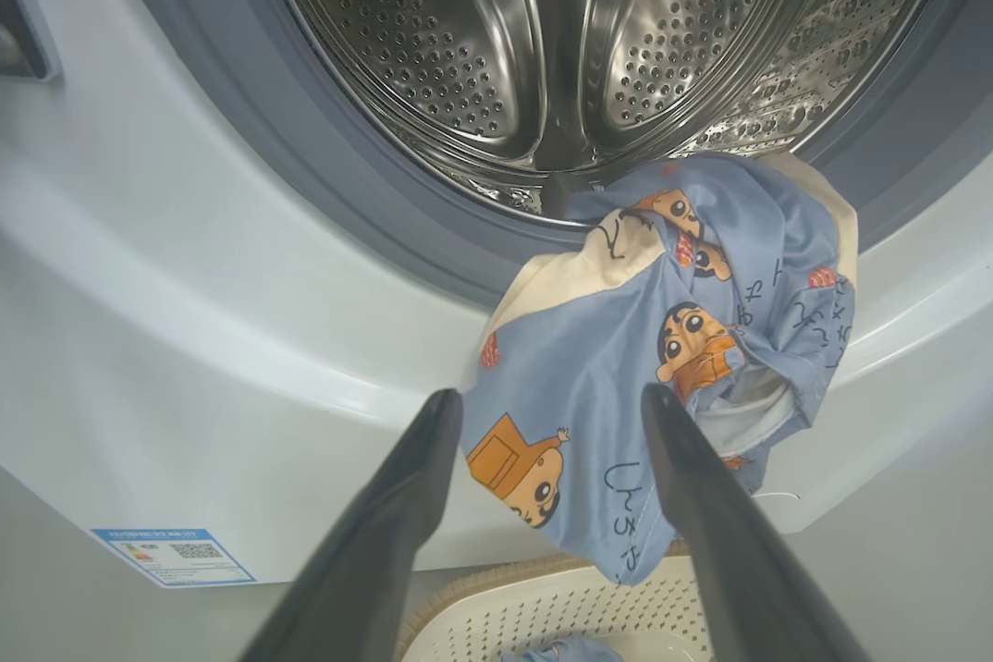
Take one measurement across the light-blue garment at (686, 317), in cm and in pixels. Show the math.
Physical size ≈ 20.4 cm
Opposite edges: (553, 542), (774, 170)
Size in pixels = √((774 - 553)² + (542 - 170)²) = 433 px
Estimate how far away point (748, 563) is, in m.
0.062
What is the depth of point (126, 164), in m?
0.139
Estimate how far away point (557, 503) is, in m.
0.195
